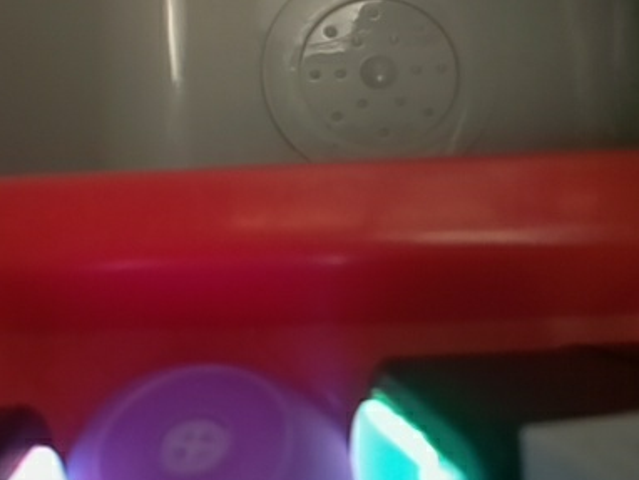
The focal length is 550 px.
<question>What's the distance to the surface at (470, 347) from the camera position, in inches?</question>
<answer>2.9 inches</answer>
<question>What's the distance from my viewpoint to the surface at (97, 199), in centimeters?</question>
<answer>5.4 centimeters</answer>
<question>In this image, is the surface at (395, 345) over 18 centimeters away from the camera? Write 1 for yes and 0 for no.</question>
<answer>0</answer>
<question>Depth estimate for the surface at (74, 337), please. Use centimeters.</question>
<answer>6.7 centimeters</answer>
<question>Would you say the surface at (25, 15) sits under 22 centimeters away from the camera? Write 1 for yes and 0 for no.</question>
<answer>1</answer>
